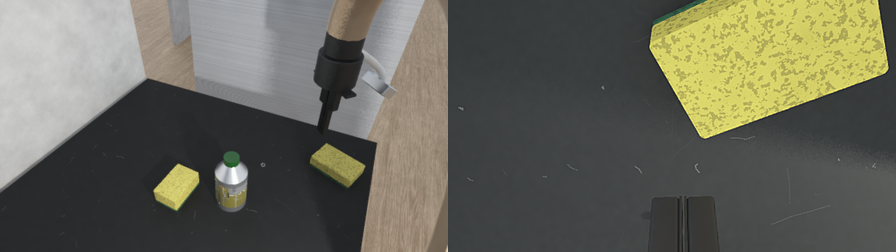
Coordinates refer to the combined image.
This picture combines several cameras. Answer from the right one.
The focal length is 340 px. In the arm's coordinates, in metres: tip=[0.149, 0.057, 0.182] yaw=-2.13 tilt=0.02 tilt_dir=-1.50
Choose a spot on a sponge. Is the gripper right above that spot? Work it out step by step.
Sponge: pixel (774, 38)
Where the gripper would land: (679, 81)
Gap right in the image ~ 0.045 m
Gap up in the image ~ 0.040 m
Image right, in the arm's axes = (cos(yaw), sin(yaw)) = (cos(-2.13), sin(-2.13)) = (-0.531, -0.848)
Image up, in the arm's axes = (-sin(yaw), cos(yaw)) = (0.848, -0.531)
Move = gap right * image right + gap up * image up = 0.045 * (-0.531, -0.848) + 0.040 * (0.848, -0.531) = (0.010, -0.059) m
New position = tip + move = (0.149, 0.057) + (0.010, -0.059) = (0.159, -0.002) m
Length of the move = sqrt(0.010**2 + (-0.059)**2) = 0.060 m
Lined up (within 0.02 m)? 0.060 >= 0.02, so no
